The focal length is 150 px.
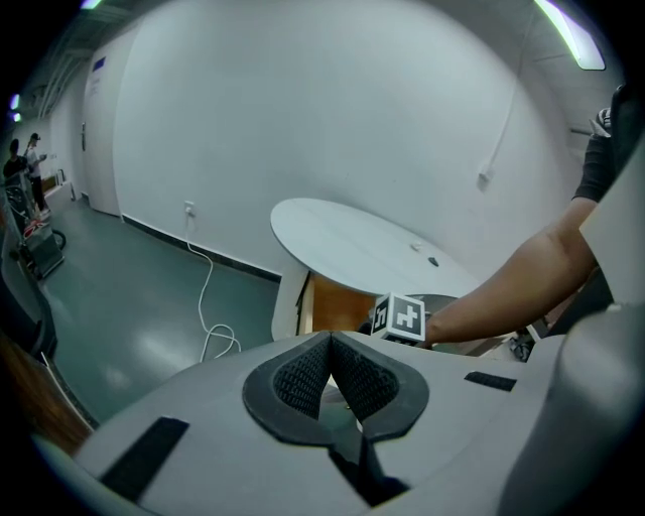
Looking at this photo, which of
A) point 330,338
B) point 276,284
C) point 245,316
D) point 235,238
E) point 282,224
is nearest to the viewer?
point 330,338

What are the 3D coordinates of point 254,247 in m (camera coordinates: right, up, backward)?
(-0.511, 0.069, -1.023)

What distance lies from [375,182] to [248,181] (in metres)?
0.715

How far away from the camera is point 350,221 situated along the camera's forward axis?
591mm

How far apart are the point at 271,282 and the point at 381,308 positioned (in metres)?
1.090

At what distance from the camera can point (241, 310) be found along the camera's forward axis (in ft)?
3.016

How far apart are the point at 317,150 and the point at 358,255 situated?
2.027 feet

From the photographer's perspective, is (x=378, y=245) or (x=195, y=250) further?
(x=195, y=250)

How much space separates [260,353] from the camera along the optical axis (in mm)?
67

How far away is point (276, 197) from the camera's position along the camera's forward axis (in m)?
0.821

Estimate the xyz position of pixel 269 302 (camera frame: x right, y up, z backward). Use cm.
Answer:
(-41.5, -33.5, -105.0)

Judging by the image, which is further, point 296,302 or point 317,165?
point 317,165

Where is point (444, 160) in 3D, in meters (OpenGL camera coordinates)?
(0.652, 0.532, -0.629)

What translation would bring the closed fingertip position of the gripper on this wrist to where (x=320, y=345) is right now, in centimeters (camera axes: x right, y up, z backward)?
(-1.2, -0.4, 1.9)

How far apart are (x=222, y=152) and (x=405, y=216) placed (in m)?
1.141

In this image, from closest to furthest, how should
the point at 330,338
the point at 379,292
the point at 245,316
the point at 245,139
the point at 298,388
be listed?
1. the point at 298,388
2. the point at 330,338
3. the point at 379,292
4. the point at 245,139
5. the point at 245,316

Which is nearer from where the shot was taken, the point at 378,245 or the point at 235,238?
the point at 378,245

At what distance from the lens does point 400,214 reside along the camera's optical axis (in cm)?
82.6

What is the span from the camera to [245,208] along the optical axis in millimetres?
865

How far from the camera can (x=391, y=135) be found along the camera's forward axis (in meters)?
0.606

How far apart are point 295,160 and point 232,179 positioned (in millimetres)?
408

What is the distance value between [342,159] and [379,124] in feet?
0.859

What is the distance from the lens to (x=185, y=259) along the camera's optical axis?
3.258 ft

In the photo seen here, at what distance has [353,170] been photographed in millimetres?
723

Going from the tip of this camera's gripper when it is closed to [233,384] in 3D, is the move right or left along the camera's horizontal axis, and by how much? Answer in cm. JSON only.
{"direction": "left", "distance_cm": 4.3}

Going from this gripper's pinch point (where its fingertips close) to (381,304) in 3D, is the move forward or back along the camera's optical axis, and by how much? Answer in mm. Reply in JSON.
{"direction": "forward", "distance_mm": 134}

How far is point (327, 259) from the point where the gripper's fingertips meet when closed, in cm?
22.5
